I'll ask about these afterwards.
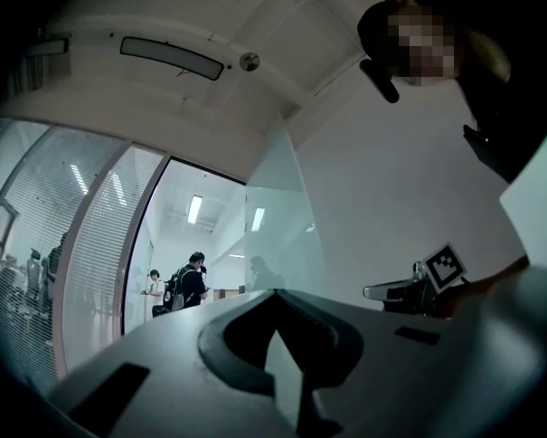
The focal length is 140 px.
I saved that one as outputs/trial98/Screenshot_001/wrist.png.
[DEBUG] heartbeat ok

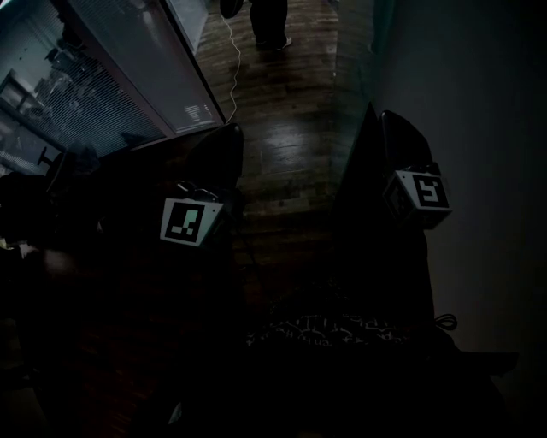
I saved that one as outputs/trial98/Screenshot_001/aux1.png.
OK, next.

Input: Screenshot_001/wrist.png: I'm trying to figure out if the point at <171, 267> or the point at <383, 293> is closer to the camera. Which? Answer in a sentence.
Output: Between the point at <171, 267> and the point at <383, 293>, the one more in the foreground is the point at <383, 293>.
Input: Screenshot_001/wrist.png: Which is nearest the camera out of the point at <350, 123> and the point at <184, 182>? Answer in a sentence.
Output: Of the two, the point at <350, 123> and the point at <184, 182>, the one nearest the camera is the point at <350, 123>.
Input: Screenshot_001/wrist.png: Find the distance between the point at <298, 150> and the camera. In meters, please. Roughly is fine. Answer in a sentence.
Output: The point at <298, 150> lies at roughly 1.4 m from the camera.
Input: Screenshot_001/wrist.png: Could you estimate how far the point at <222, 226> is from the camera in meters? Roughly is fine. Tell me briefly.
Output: The point at <222, 226> sits 3.9 m from the camera.
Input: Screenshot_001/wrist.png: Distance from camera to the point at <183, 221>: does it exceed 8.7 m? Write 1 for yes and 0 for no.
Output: 0
